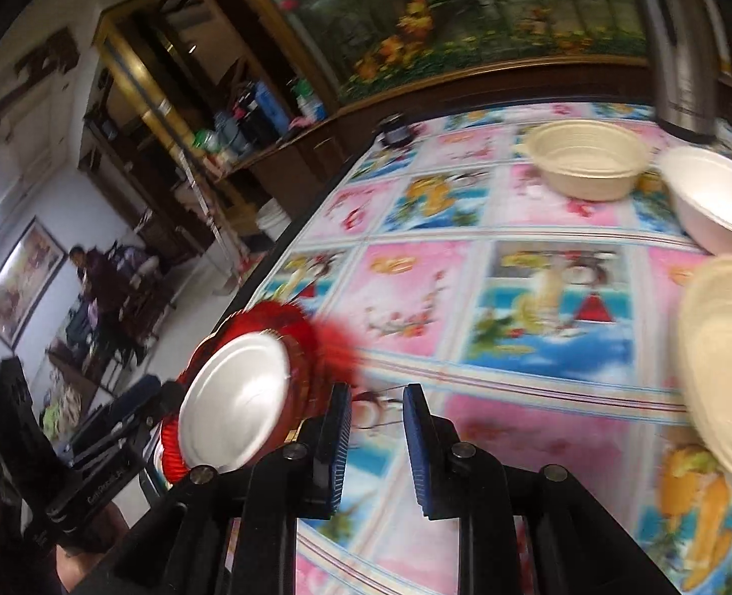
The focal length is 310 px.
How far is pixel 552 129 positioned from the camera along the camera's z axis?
0.278 meters

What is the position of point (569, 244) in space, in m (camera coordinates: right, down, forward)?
(0.174, -0.048, 0.222)

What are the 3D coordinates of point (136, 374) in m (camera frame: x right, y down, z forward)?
(-2.244, 0.719, 2.336)

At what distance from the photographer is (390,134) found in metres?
0.519

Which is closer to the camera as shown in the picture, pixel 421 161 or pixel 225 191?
pixel 421 161

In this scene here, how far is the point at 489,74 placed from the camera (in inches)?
34.55

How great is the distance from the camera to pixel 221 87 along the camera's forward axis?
5.451 ft

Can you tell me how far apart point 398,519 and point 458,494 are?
121 millimetres

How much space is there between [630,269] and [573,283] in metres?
0.054

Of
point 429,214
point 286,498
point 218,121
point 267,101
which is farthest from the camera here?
point 218,121

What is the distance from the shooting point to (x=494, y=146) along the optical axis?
1.275ft

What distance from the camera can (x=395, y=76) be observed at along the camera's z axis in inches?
42.54

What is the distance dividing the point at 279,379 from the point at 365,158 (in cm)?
49.6

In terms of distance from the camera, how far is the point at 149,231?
3432mm

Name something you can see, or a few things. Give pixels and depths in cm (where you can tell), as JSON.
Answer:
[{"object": "cream bowl", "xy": [585, 160], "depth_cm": 27.2}, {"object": "white bowl", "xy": [716, 192]}, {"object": "white plate", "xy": [236, 399], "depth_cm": 26.2}]

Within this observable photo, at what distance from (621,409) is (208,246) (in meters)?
3.826

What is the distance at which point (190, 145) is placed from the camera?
170.0 centimetres

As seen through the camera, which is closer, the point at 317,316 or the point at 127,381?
the point at 317,316
